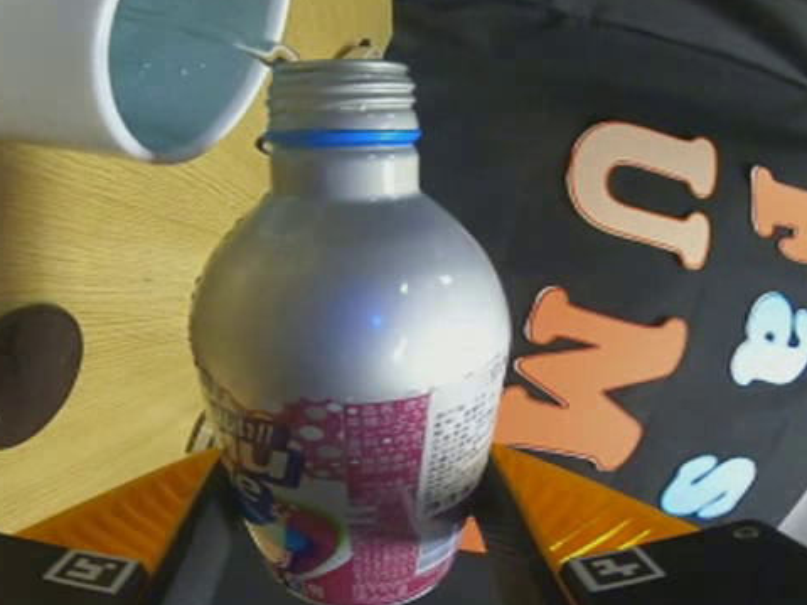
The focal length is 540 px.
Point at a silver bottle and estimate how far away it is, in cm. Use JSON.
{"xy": [352, 324], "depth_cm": 8.7}
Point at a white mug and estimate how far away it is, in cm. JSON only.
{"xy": [53, 21], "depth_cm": 6.7}
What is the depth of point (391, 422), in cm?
9.1
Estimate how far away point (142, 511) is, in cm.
10.1
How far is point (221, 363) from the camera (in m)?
0.10
